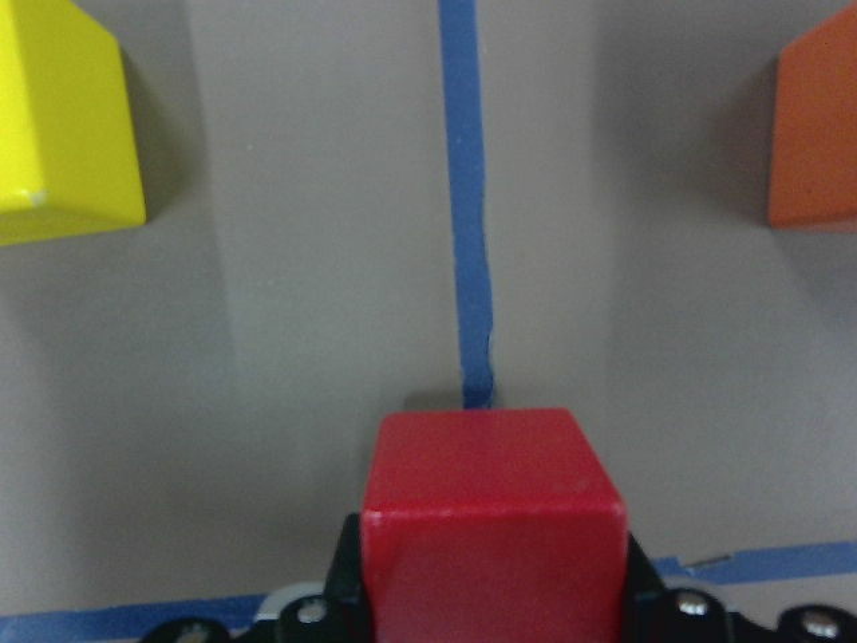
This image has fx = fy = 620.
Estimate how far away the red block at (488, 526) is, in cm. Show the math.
True span ≈ 5.0 cm
Edge pixels: (362, 526), (626, 526)
Span in the image = 626 − 362 = 264 px
Depth = focal length × true span / span in the image = 620 × 5.0 / 264 = 11.7 cm
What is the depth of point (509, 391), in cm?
17.4
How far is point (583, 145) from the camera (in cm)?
16.9
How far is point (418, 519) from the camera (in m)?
0.116
